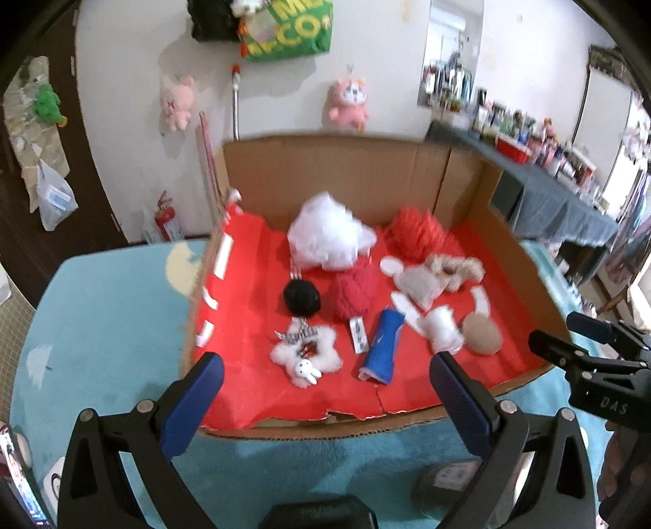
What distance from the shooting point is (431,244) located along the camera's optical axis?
0.920 ft

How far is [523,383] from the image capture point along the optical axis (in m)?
0.161

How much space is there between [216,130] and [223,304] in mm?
1089

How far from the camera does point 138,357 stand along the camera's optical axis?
205mm

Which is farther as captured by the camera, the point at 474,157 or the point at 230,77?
the point at 230,77

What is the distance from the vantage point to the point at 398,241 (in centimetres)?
31.6

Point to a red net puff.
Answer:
(415, 234)

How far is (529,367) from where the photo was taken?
20.5 centimetres

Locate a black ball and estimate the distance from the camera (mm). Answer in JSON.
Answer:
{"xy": [302, 298], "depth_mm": 228}

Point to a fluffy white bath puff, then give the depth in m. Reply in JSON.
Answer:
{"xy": [328, 238], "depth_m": 0.251}

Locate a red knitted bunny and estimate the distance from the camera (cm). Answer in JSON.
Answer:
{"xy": [354, 291], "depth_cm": 22.8}

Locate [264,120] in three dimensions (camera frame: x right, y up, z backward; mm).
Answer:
(-274, 723, -920)

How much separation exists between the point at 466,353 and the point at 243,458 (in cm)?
23.7

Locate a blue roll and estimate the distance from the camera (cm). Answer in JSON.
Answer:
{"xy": [383, 346], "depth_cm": 20.9}

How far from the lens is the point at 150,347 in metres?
0.215

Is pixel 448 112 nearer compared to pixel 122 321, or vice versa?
pixel 122 321

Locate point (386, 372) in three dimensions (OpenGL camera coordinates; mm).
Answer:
(51, -76, -198)

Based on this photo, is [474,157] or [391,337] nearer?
[391,337]

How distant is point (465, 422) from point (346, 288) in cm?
16.8

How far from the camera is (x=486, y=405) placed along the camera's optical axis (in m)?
0.063

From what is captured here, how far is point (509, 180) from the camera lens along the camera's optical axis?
0.575 meters

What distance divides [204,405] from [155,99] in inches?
52.29
